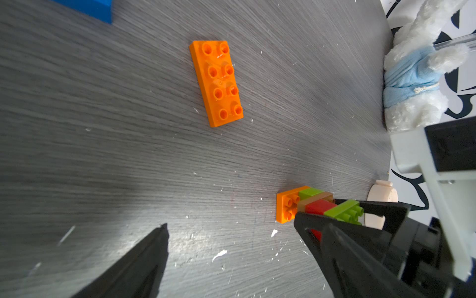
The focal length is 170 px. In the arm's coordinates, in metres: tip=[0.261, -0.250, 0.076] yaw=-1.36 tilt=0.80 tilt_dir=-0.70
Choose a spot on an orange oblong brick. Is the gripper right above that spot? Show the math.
Orange oblong brick: pixel (210, 52)
Going straight down, the gripper lands at: (197, 206)
Error right in the image ≈ 0.005 m
Error up in the image ≈ 0.117 m
Image right, in the arm's axes = (cos(yaw), sin(yaw)) = (cos(-1.36), sin(-1.36)) = (0.209, -0.978)
Image up, in the arm's axes = (-sin(yaw), cos(yaw)) = (0.978, 0.209)
Move = error right × image right + error up × image up = 0.005 × (0.209, -0.978) + 0.117 × (0.978, 0.209) = (0.115, 0.020) m
New position = tip + move = (0.261, -0.250) + (0.115, 0.020) = (0.376, -0.230) m
Distance to move = √(0.115² + 0.020²) = 0.117 m
Lined up (within 0.02 m)? 0.117 ≥ 0.02, so no
